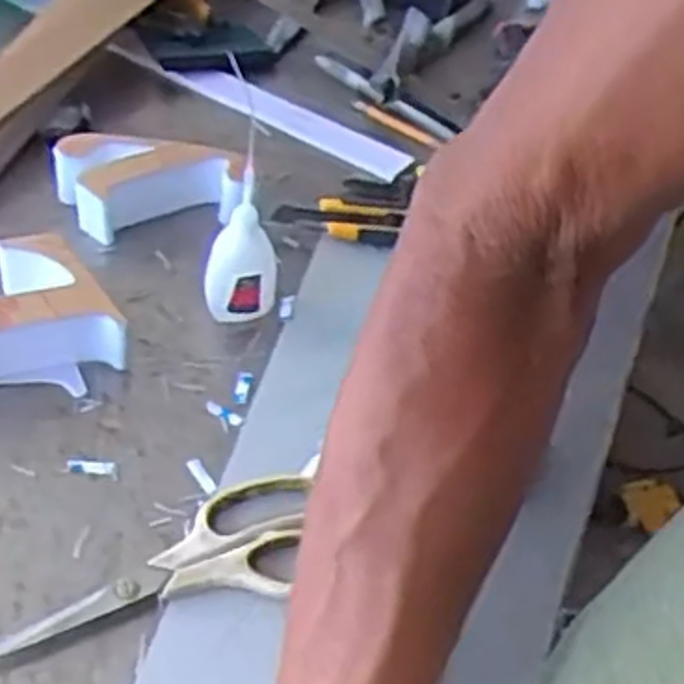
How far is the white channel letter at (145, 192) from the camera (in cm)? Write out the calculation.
Endpoints: (56, 189), (242, 189)
Physical size ≈ 12.7 cm
Size in the image = 242 - 56 = 186 px
Focal length ≈ 1090 px
Depth = focal length * physical size / size in the image = 1090 * 12.7 / 186 = 74.4 cm
